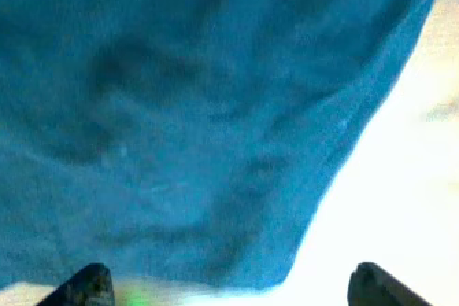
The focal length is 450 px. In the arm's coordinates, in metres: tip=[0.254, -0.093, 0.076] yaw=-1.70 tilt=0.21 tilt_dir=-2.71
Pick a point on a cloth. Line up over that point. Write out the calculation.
Cloth: pixel (99, 56)
Spot straight below the gripper: (204, 84)
Gap right in the picture ≈ -0.036 m
Gap up in the picture ≈ 0.012 m
Picture right, in the arm's axes = (cos(yaw), sin(yaw)) = (cos(-1.70), sin(-1.70)) = (-0.129, -0.992)
Picture up, in the arm's axes = (-sin(yaw), cos(yaw)) = (0.992, -0.129)
Move = gap right · picture right + gap up · picture up = -0.036 · (-0.129, -0.992) + 0.012 · (0.992, -0.129) = (0.017, 0.034) m
Target = tip + move = (0.254, -0.093) + (0.017, 0.034) = (0.271, -0.059) m
Distance to move = √(0.017² + 0.034²) = 0.038 m
Lined up before the move (within 0.02 m)? 0.038 ≥ 0.02, so no
